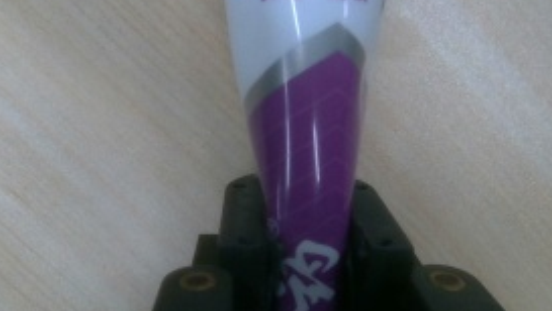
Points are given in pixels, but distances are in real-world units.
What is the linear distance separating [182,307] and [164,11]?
0.225ft

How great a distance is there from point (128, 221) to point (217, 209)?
0.024 metres

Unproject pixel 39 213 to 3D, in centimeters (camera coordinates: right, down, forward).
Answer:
(-6.2, 1.5, 11.2)

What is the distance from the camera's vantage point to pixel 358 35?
0.072 m

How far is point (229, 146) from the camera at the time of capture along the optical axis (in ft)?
0.352

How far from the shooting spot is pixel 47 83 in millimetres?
104

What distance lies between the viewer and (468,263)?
4.49 inches

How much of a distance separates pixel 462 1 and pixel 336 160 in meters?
0.053

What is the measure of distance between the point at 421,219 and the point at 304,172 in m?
0.051

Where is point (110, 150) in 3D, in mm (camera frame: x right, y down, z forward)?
(-41, -1, 108)

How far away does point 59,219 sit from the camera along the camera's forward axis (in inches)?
4.41

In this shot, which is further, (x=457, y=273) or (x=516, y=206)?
(x=516, y=206)

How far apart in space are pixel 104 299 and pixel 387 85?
9.3 cm

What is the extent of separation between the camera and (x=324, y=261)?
0.076 metres

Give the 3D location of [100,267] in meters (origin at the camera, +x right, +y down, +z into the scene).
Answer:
(-0.048, 0.030, 0.115)

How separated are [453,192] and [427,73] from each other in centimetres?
3.0

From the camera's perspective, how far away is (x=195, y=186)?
11.0cm

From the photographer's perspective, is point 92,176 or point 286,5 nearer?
point 286,5

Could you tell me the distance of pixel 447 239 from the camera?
0.369ft

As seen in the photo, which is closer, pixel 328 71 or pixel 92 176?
pixel 328 71

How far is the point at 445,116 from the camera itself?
10.6cm
